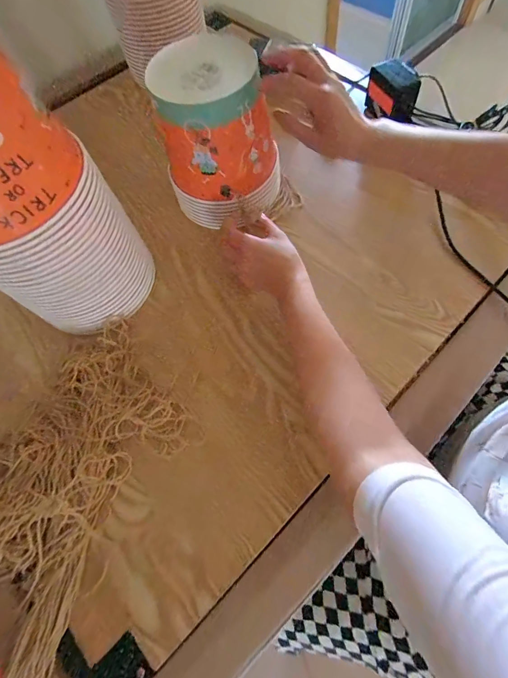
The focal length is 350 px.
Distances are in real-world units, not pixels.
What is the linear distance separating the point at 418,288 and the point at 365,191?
16.4 cm

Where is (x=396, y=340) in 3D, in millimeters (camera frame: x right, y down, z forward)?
(183, 0, 443)

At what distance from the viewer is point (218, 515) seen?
40.5 centimetres

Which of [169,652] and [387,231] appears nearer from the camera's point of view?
[169,652]

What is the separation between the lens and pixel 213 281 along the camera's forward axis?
0.487 metres

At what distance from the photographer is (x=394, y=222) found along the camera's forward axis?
493 millimetres

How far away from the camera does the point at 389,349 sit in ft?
1.442

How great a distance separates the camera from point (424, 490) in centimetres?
25.5

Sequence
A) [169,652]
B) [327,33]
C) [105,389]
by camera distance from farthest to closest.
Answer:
[327,33] > [105,389] > [169,652]

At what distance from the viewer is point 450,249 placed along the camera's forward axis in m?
0.467

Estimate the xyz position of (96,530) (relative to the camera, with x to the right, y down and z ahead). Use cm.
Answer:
(-16.1, 19.3, 39.3)

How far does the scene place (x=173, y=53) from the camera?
39.3 cm

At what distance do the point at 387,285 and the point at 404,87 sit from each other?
0.334 metres

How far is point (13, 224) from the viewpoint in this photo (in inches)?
11.76

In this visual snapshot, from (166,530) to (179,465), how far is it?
6.4 centimetres

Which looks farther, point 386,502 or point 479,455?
point 479,455

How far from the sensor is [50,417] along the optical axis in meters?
0.435

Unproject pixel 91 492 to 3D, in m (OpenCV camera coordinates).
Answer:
(-0.169, 0.157, 0.397)

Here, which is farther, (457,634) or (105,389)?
(105,389)

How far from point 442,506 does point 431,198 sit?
398 millimetres

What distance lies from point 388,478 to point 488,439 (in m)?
0.209

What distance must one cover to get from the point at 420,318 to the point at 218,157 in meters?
0.329

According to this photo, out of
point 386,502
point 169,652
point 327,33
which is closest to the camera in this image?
point 386,502
